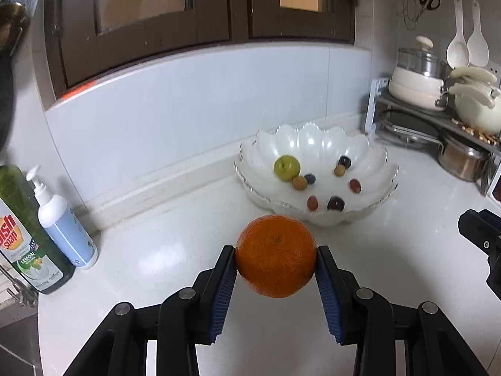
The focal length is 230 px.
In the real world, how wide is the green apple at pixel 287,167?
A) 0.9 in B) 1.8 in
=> B) 1.8 in
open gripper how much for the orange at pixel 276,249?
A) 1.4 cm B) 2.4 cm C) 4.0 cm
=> C) 4.0 cm
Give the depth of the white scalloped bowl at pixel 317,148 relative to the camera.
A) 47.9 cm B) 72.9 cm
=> A) 47.9 cm
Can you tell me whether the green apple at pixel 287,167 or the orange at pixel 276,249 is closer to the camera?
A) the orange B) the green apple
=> A) the orange
